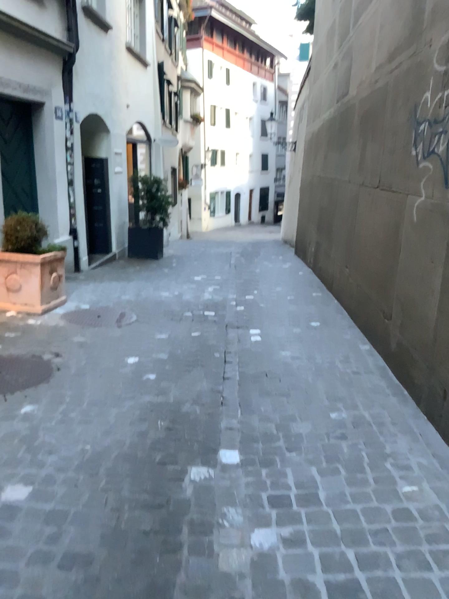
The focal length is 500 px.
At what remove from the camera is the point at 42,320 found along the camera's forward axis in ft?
15.5

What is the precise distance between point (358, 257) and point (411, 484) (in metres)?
2.91

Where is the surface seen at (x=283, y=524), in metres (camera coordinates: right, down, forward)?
(0.23, 0.88, 1.90)

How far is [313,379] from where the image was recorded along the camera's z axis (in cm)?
338

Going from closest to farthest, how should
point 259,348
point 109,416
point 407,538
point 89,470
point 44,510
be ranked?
1. point 407,538
2. point 44,510
3. point 89,470
4. point 109,416
5. point 259,348

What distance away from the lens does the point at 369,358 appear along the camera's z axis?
3781 mm

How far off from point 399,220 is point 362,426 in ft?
4.95

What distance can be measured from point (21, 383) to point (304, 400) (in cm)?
178

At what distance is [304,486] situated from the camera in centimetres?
214

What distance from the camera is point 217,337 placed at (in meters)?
4.38

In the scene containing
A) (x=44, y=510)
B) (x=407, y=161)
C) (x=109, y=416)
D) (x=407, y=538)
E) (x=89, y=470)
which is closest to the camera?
(x=407, y=538)

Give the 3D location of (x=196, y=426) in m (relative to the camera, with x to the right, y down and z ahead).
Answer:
(-0.15, 0.71, 2.69)

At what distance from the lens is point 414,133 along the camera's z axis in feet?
10.4

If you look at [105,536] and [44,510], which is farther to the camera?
[44,510]

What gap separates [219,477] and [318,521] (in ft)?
1.60

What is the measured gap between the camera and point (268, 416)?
2.83m

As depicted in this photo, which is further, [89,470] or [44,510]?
[89,470]

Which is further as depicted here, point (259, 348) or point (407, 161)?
point (259, 348)

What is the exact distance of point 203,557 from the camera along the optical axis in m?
1.73

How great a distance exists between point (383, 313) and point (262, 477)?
1.89 m

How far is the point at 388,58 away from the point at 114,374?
3167 millimetres

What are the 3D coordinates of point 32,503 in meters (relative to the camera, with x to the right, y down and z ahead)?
(-0.75, 0.83, 1.98)

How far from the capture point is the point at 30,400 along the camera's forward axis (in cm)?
295
